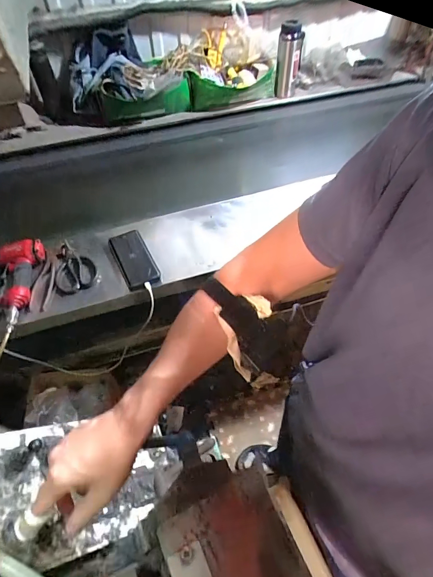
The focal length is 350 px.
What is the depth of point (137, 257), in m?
0.87
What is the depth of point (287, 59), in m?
1.16
